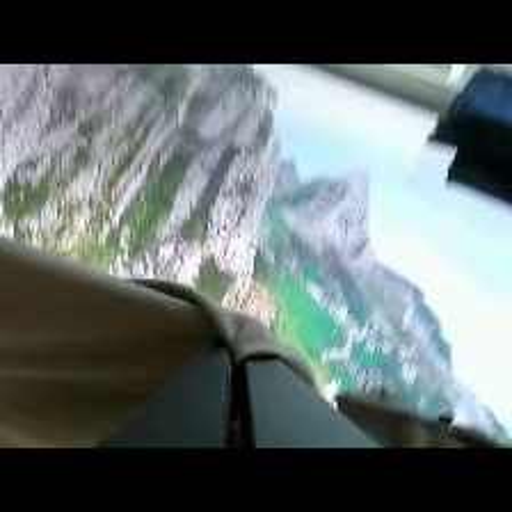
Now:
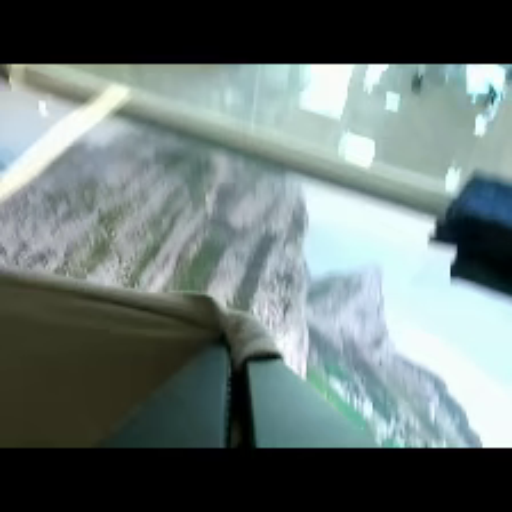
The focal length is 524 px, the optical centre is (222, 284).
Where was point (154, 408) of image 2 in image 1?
on the gripper
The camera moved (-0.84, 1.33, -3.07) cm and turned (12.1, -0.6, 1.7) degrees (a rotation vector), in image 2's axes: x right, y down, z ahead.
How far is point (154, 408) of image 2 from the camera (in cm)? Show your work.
Same point in image 1: it moves with the camera, so can't triangulate
Depth by eye ≈ 11.2 cm
